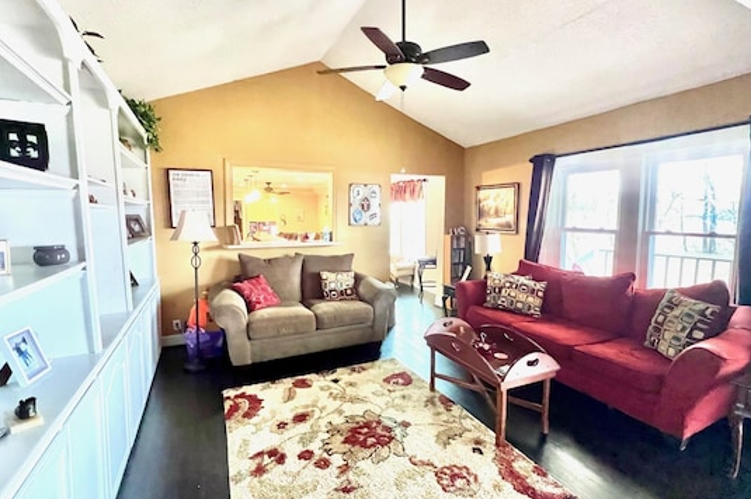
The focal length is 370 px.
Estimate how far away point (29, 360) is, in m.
1.40
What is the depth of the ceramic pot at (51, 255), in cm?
149.7
